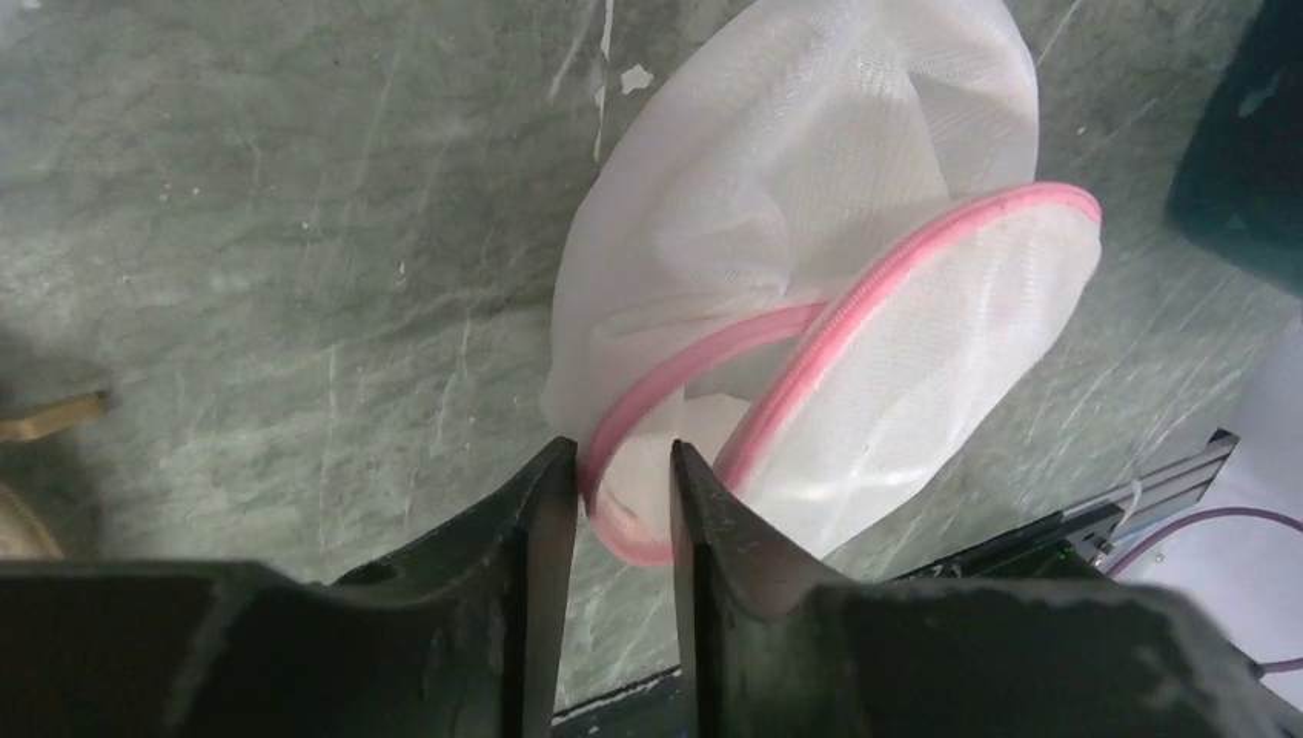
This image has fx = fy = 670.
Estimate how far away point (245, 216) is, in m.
0.138
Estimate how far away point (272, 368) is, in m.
0.156
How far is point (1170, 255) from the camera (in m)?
0.353
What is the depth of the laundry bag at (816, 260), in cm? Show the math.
True span ≈ 15.2 cm
Edges: (587, 510), (1019, 40)
Span in pixels = √((1019 − 587)² + (510 − 40)²) = 638 px
Distance from the camera = focal length × true span / span in pixels = 670 × 15.2 / 638 = 16.0 cm
